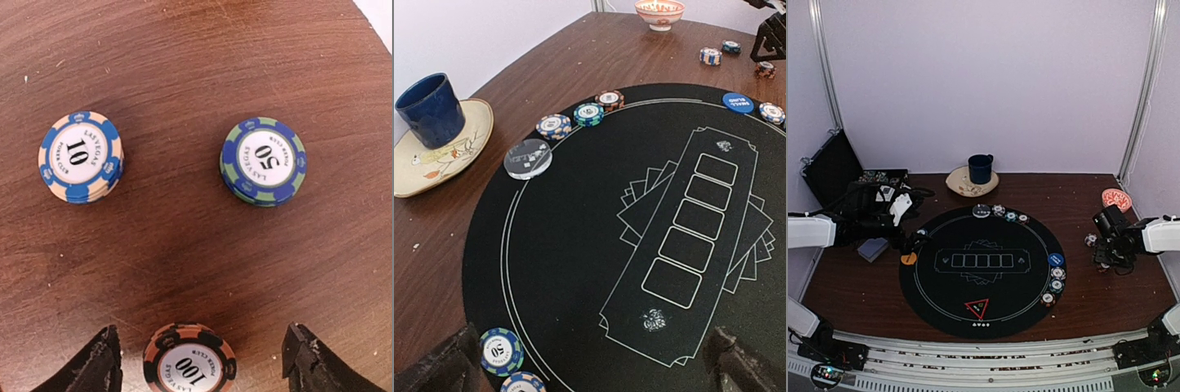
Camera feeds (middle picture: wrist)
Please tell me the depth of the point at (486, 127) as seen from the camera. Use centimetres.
The camera is 36.5 cm from the point at (486, 127).
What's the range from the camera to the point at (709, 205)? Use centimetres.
Looks like 26.0 cm.
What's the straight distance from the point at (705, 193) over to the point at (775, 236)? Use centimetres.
It's about 8.6 cm.
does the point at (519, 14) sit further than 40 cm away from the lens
yes
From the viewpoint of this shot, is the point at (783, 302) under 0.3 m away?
yes
